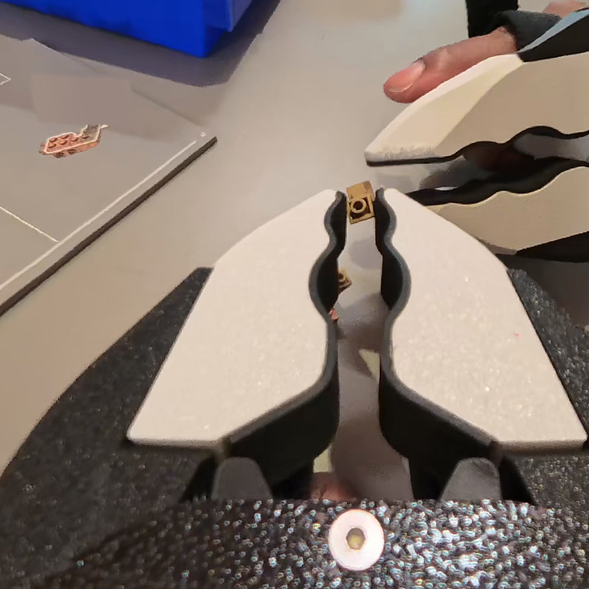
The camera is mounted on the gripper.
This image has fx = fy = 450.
Give the depth of the spot at (x=17, y=539) relative to the camera. Answer in inches. Number only. Answer: 2.5
From where this photo was taken, how far away is the spot at (x=420, y=497) in inches? Number only. Answer: 6.6
How far away from the viewer does the spot at (x=349, y=430) sit in inches? Number only. Answer: 7.0
How far off is the spot at (x=542, y=305) from whoever took this picture in inches? Number only. Answer: 3.2
Is the spot at (x=251, y=189) nearer than 20 inches to the camera or not? Answer: Yep
How far off is the spot at (x=59, y=170) from whoever took this picture in inches? Number only. Answer: 8.8
